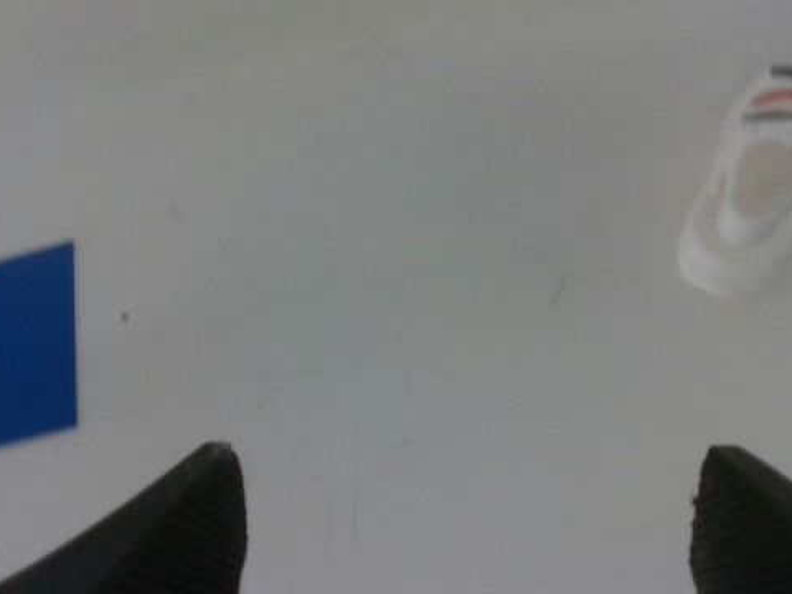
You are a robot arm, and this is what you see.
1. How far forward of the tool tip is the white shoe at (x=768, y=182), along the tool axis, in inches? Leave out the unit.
7.7
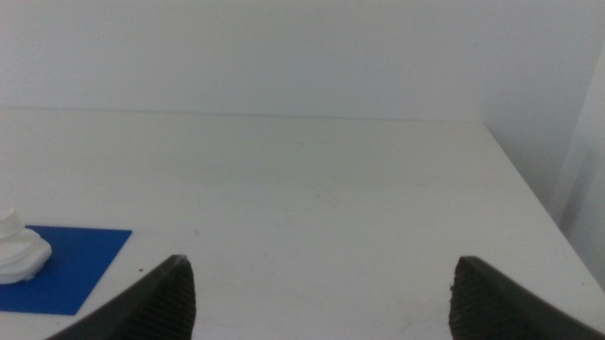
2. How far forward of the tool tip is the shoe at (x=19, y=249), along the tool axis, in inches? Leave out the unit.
7.3
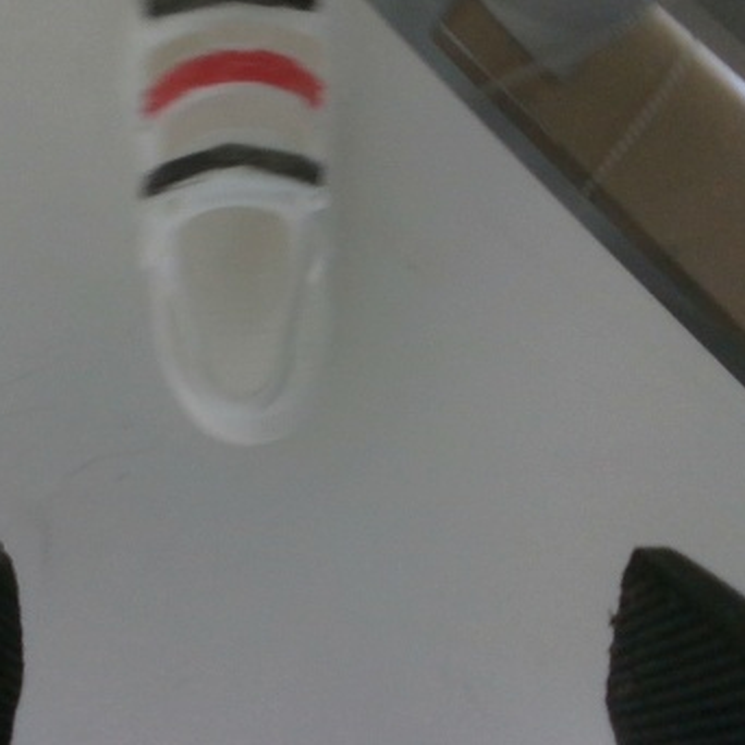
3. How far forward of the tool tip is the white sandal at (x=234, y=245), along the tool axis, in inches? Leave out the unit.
4.3
